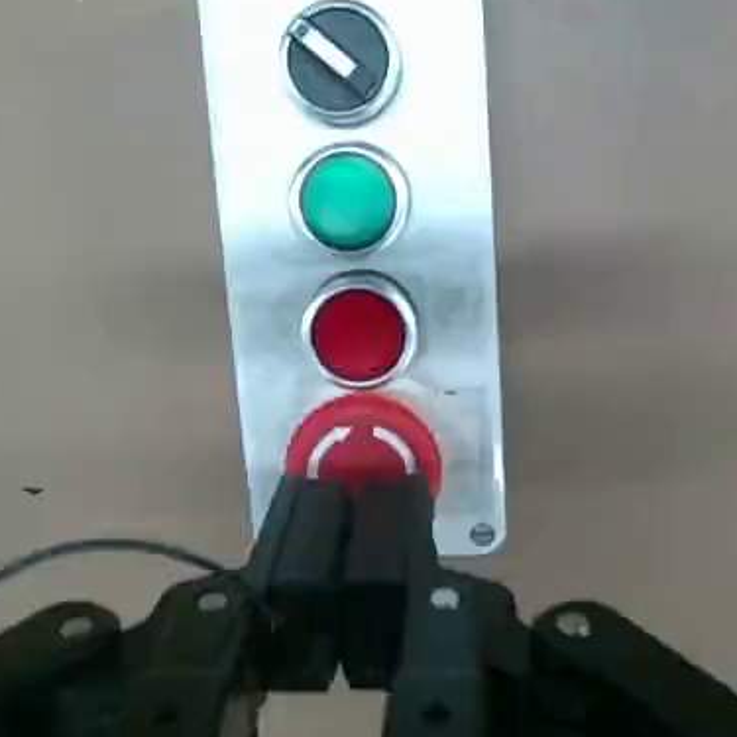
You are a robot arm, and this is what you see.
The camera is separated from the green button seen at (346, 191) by 18.4 cm.
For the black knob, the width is 2.5 cm.
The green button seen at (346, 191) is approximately 2.3 cm in width.
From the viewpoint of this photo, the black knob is 17.6 cm away.
